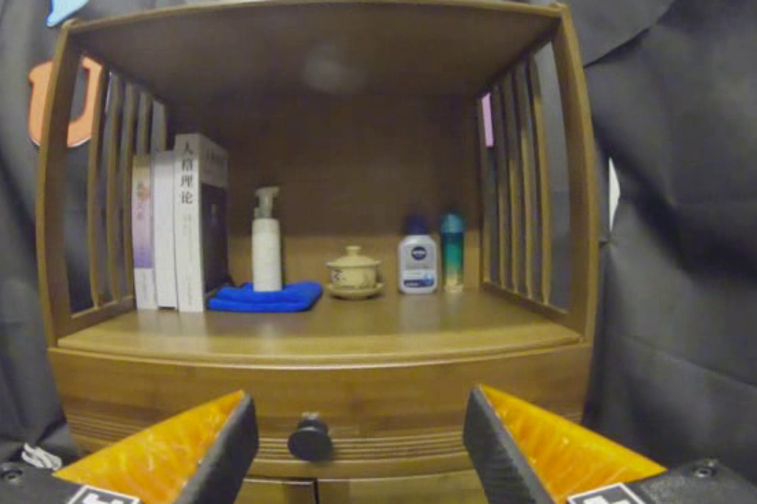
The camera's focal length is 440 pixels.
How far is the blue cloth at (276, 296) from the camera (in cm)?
60.4
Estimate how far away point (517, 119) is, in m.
0.537
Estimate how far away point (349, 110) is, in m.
0.720
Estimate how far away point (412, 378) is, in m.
0.359
